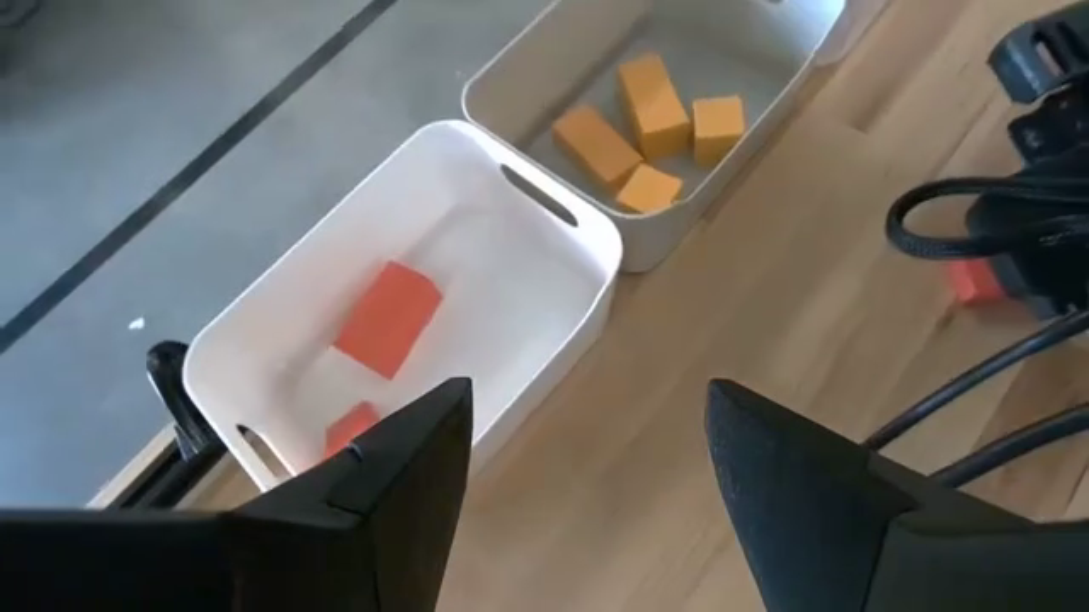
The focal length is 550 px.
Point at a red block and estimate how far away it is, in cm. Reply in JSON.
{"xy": [395, 308], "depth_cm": 32.8}
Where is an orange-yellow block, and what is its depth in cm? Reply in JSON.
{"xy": [655, 113], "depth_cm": 34.3}
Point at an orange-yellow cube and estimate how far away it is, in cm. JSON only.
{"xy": [717, 111], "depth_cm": 33.7}
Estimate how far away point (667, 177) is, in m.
0.322
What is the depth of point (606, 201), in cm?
35.3
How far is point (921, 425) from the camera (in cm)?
28.0
